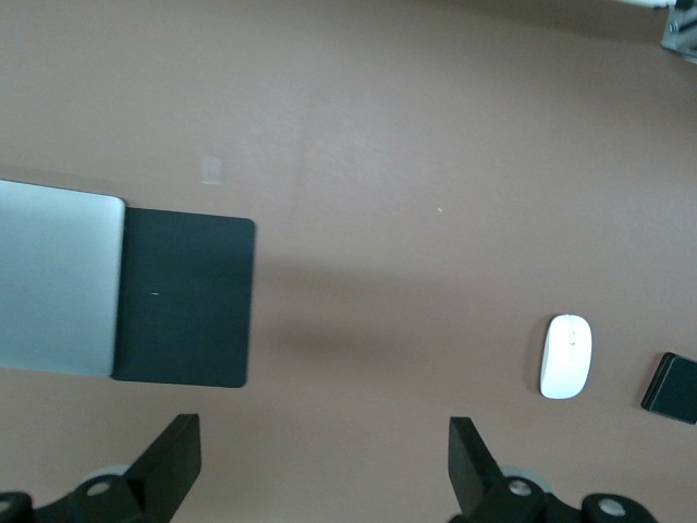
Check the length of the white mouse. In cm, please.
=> 11.0cm
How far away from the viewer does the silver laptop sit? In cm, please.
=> 46.3cm
